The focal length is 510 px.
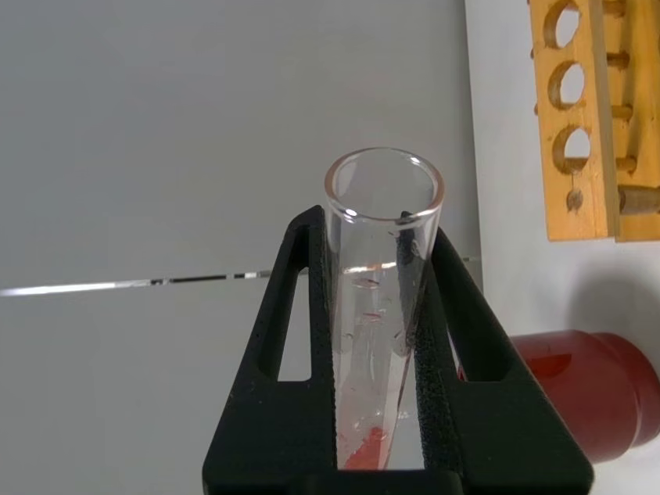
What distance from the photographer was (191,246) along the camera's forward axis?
0.384m

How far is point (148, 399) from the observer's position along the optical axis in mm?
375

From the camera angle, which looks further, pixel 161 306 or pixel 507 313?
pixel 507 313

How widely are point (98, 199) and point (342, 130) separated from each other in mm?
200

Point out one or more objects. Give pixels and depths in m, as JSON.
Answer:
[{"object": "rack", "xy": [639, 107], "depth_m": 0.280}, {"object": "red cup", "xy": [595, 392], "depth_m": 0.274}]

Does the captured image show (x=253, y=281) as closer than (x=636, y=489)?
No

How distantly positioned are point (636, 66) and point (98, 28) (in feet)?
1.164

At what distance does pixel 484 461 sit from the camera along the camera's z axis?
0.067 metres

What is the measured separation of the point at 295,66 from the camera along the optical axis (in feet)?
1.345

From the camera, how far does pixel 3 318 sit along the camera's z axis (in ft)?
1.131

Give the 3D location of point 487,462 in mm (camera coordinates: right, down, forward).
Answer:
(21, 28, 67)

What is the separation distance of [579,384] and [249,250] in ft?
0.802

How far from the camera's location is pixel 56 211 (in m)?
0.355

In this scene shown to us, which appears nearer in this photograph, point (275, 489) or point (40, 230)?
point (275, 489)

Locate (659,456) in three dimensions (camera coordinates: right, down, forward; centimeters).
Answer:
(19.3, 12.2, 29.7)

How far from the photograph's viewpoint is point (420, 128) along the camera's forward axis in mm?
446

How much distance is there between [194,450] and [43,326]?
0.473 feet

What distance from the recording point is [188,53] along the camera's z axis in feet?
1.258
